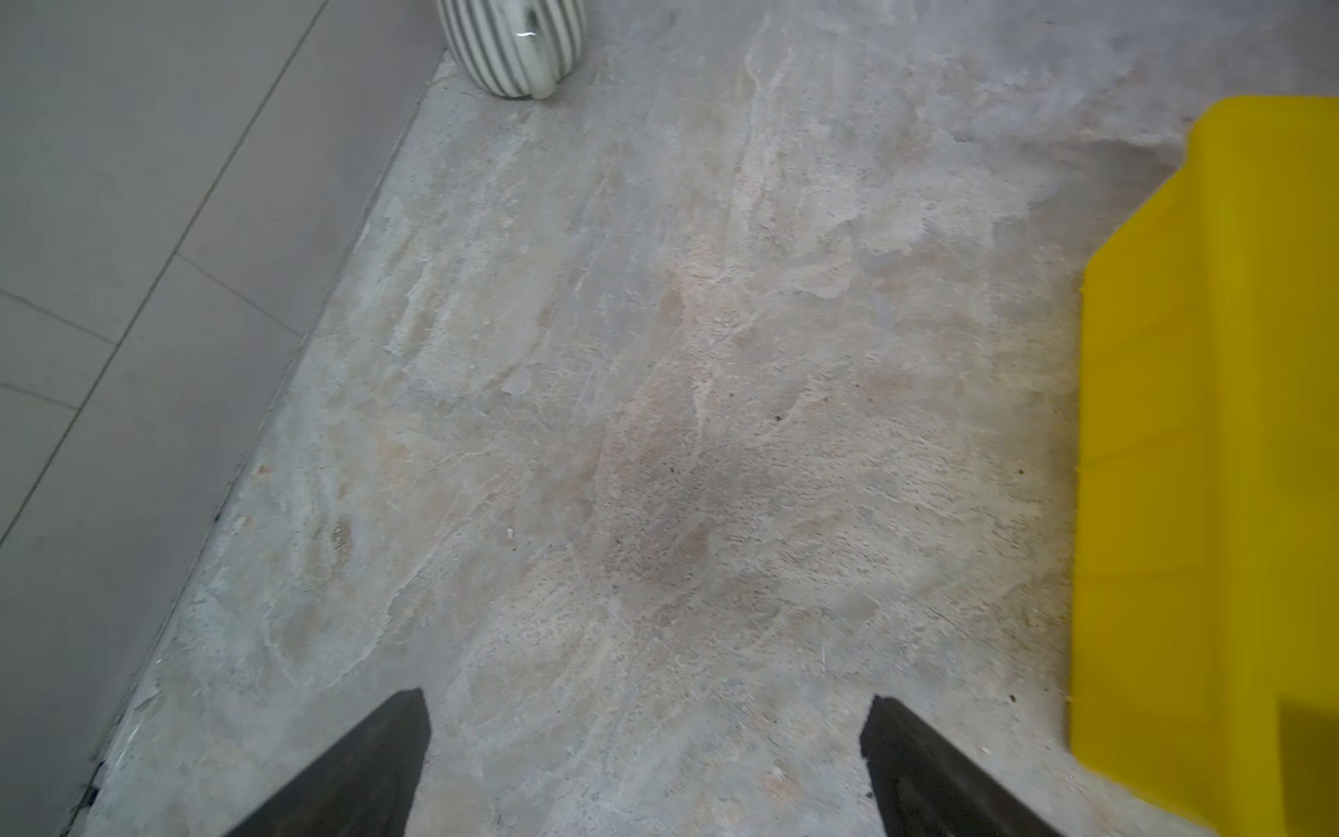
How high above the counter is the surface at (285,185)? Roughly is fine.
0.03 meters

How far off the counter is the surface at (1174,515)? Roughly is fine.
0.05 meters

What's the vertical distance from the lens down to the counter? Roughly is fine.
0.22 meters

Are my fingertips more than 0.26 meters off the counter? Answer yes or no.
no

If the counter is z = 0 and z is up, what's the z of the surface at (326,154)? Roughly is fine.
0.02 meters

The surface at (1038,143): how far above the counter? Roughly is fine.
0.00 meters

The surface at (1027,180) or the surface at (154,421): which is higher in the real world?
the surface at (154,421)

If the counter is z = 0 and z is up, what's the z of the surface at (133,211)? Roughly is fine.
0.07 meters

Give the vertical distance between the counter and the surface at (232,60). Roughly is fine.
0.07 meters

